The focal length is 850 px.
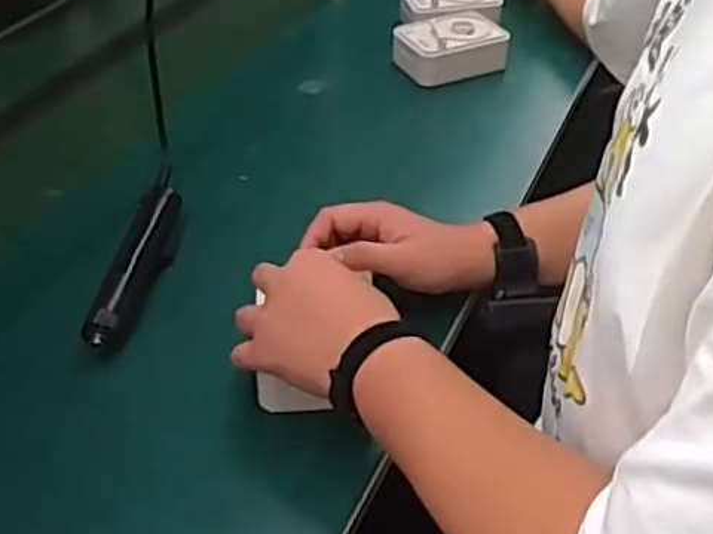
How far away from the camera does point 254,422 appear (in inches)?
26.49

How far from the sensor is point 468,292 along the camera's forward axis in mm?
754

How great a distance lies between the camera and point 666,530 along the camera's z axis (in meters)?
0.327

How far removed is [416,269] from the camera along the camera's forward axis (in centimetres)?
70.6

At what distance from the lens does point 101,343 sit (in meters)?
0.694

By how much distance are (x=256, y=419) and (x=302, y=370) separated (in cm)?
10.4

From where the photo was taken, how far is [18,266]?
83.4cm

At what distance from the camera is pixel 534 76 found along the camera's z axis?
3.607 feet

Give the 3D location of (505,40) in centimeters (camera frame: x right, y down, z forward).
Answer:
(18.5, -28.3, 107.4)

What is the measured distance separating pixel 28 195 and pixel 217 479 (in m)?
0.392

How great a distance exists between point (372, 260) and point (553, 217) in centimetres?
16.0

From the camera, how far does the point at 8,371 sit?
0.857m

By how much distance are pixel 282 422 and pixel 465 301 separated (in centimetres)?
19.8

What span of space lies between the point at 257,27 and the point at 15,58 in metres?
0.449

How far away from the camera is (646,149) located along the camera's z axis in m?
0.416

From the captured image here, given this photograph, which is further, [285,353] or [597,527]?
[285,353]

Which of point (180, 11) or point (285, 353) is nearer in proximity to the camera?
point (285, 353)

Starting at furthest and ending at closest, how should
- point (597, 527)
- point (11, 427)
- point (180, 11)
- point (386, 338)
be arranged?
point (180, 11) → point (11, 427) → point (386, 338) → point (597, 527)

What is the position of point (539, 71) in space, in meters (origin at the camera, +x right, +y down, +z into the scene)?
(0.235, -0.252, 1.110)

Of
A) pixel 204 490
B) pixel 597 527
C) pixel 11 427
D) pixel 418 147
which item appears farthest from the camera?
pixel 418 147

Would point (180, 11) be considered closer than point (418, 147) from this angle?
No

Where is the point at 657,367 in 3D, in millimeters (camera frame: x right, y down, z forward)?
(132, 44, 381)

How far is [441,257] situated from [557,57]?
1.770 feet
